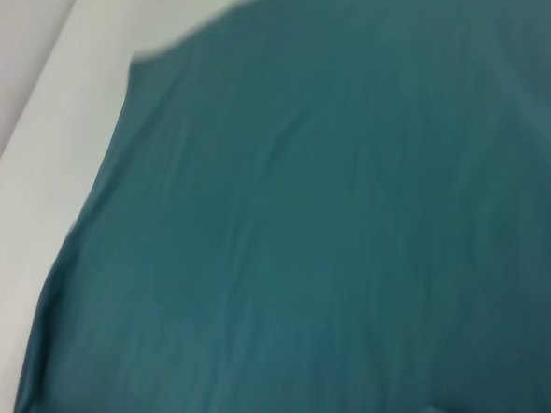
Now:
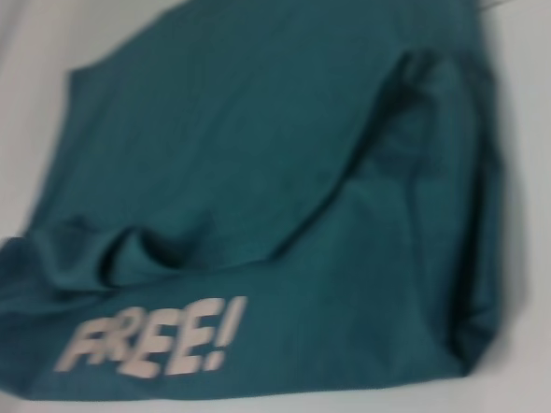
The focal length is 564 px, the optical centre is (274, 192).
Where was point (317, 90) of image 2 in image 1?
[406, 113]
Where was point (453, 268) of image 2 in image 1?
out of view
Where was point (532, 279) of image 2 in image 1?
out of view
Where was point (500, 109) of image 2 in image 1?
out of view
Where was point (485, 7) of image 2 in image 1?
out of view
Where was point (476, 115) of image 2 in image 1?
out of view
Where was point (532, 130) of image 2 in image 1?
out of view
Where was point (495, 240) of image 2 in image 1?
out of view
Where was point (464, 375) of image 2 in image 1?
out of view
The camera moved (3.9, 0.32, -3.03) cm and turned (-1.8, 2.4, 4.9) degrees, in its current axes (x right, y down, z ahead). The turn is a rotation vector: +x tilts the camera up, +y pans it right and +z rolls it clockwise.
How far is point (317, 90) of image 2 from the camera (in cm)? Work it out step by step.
Match in image 1: (406, 113)
Lens distortion: small
Without the rotation = (406, 113) rotated by (1.8, -2.4, -4.9) degrees = (374, 86)
Parallax in x = 374 - 317 = 57 px
Pixels from centre = 374 - 274 = 100 px
Depth = (focal length * move right - pixels from centre * move ahead) / parallax = (564 * 3.9 - 100 * (-3.03)) / 57 = (2199.6 - (-303)) / 57 = 2502.6 / 57 = 43.9 cm
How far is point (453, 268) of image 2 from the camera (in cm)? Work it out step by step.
Match in image 1: out of view, so can't triangulate
Estimated depth ≈ 30.1 cm
